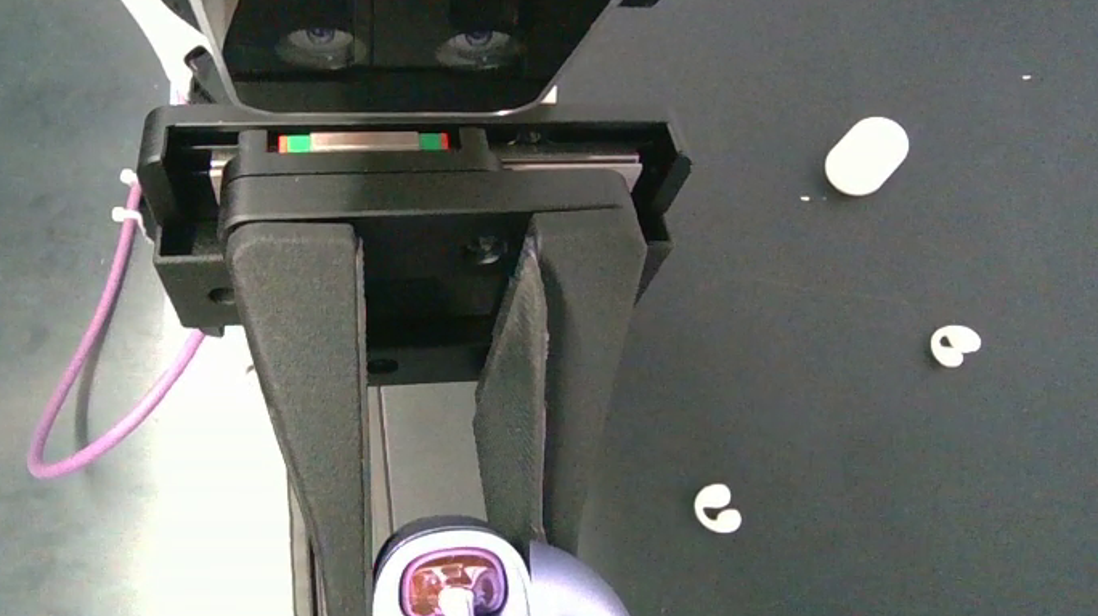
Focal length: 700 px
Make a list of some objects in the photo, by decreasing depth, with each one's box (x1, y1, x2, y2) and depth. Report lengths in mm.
- white rounded object: [825, 117, 910, 197], 480 mm
- white rounded object: [929, 324, 982, 369], 452 mm
- white rounded object: [693, 483, 742, 534], 406 mm

